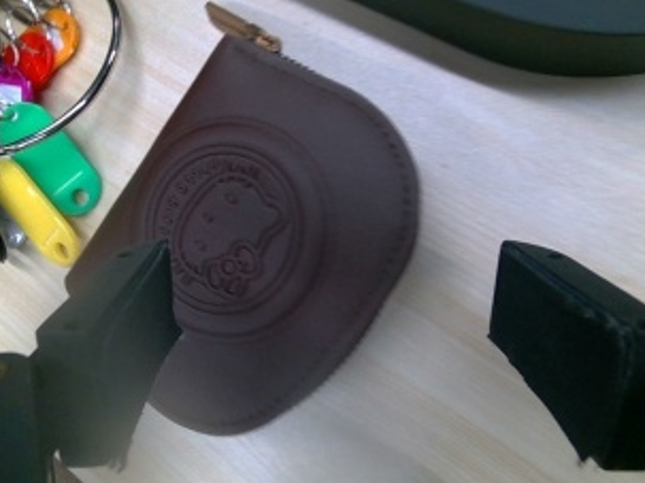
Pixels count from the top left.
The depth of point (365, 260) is one hundred twenty-two millimetres.
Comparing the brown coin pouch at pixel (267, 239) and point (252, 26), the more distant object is point (252, 26).
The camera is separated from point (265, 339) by one hundred twenty-eight millimetres.
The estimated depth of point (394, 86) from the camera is one hundred forty-six millimetres.
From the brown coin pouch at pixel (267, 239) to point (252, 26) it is seventy-nine millimetres.
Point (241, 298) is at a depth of one hundred thirty millimetres.
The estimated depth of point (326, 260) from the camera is one hundred twenty-four millimetres.
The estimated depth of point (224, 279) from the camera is one hundred thirty-one millimetres.
